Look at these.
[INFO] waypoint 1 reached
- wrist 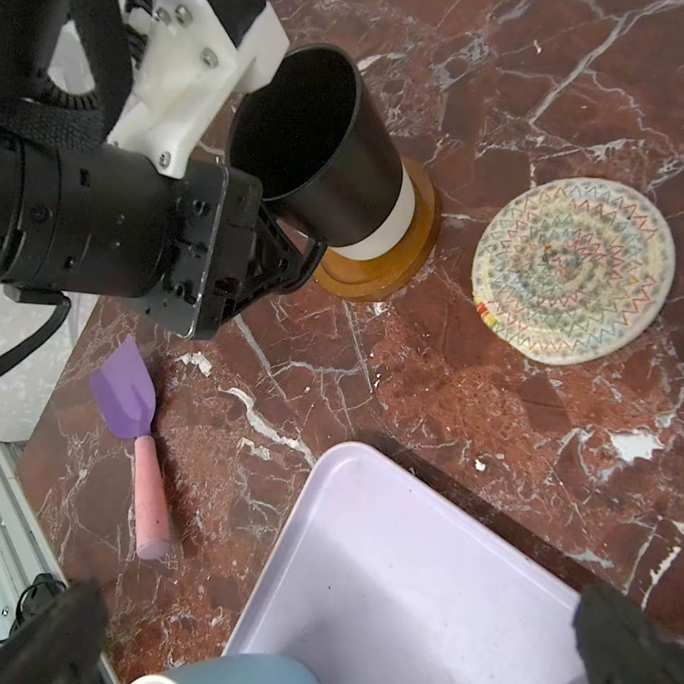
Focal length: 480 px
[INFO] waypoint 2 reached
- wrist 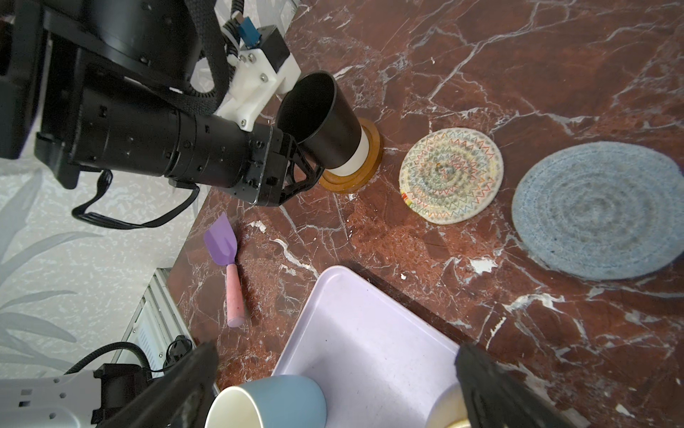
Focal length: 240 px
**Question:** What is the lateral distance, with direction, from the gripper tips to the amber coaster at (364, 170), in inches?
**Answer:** right by 1.8

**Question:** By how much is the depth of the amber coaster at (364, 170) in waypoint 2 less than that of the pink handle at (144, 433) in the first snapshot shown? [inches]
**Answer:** 4.7

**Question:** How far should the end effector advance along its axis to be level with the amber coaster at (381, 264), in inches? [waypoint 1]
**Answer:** 10.2

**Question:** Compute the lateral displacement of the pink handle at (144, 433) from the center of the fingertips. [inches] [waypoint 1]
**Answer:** left by 6.7

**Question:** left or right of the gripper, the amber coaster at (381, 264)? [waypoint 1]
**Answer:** right

